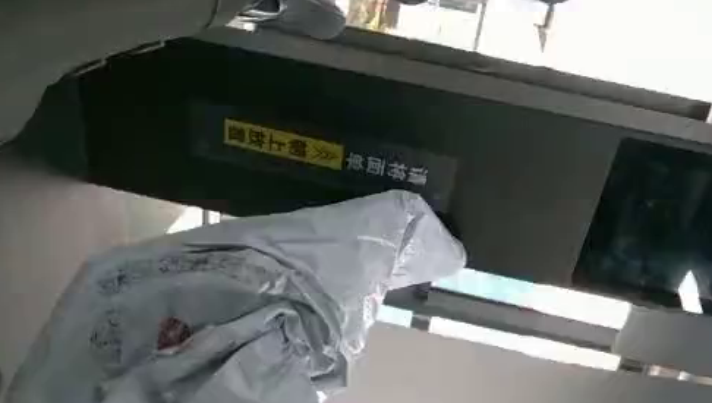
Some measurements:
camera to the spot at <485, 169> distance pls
18.0 inches

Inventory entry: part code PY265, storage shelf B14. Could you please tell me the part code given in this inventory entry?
The part code is PY265.

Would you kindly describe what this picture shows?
A crumpled grey plastic package with printing and a red mark is in front of a dark machine-like surface bearing upside-down Chinese text, with bright light coming in behind.

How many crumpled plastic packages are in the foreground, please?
Just one

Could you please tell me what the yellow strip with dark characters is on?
The yellow strip is on a dark panel.

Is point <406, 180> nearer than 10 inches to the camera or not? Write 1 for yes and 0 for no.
0

